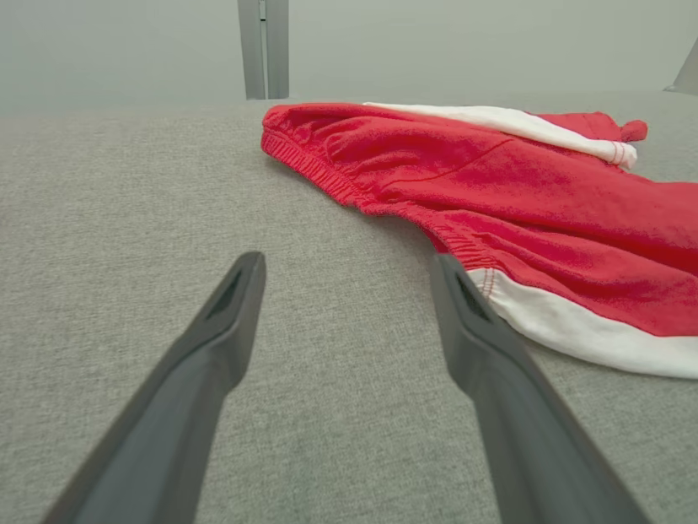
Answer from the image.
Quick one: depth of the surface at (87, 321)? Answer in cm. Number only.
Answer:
18.2
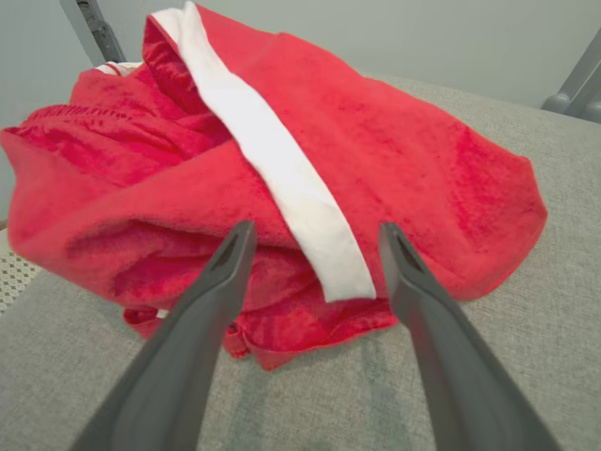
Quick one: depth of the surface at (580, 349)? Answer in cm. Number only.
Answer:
14.4
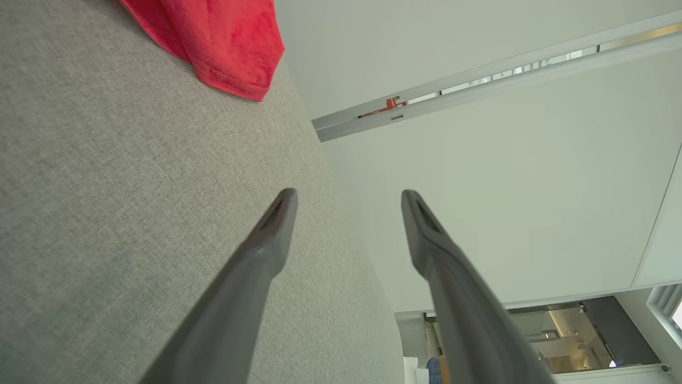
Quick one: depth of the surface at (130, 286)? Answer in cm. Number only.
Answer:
13.0
